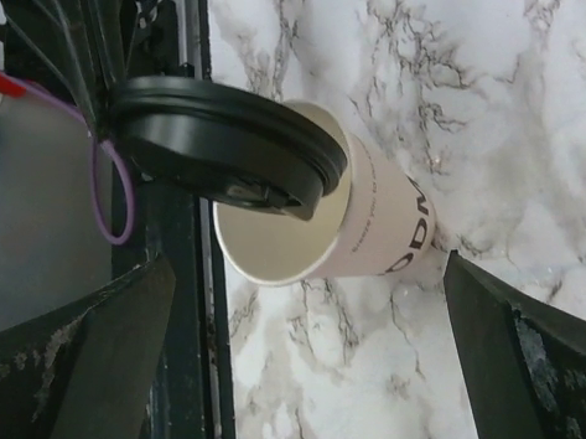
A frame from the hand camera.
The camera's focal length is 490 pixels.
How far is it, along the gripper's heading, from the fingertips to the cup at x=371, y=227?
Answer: 2.2 inches
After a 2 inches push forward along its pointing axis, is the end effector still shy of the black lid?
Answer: No
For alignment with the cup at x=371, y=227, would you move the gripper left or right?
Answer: Right
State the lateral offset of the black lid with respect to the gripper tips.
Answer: 0.8 inches to the left
